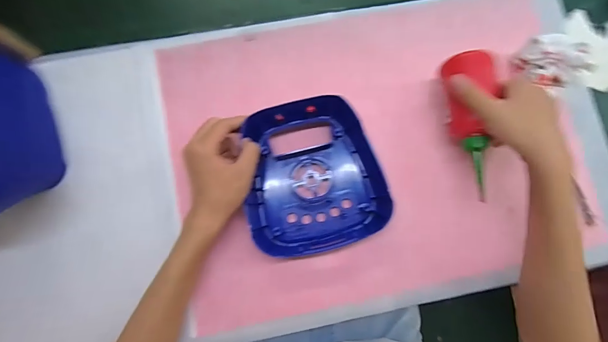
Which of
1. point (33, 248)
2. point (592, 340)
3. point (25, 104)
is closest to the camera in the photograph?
point (592, 340)

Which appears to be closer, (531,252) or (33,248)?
(531,252)

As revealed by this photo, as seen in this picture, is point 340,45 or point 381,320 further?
point 381,320

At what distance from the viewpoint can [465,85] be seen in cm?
34.9

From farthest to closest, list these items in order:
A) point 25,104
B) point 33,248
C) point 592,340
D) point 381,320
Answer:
point 381,320 → point 33,248 → point 25,104 → point 592,340

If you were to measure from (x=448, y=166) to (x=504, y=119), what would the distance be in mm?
113

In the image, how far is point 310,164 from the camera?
1.333 feet

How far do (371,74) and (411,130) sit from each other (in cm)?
9.8

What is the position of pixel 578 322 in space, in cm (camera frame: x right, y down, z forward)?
(27.0, 14.8, 30.5)

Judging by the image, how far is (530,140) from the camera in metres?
0.318

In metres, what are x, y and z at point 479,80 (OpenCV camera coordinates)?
(0.200, -0.103, 0.362)

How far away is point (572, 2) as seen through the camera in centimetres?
46.2

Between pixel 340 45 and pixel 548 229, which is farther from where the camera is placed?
pixel 340 45

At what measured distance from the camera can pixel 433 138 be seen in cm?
43.7

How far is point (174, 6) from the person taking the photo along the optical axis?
609 mm

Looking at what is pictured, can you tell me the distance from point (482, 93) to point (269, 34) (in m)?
0.273

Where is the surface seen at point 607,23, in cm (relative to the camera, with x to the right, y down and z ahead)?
(44.1, -21.4, 45.8)

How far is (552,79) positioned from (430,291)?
1.013 feet

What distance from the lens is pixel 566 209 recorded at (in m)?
0.312

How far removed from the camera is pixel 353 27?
1.461ft

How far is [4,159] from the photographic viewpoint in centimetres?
34.3

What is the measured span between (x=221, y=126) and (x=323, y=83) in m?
0.171

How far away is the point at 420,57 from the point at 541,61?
14.6cm
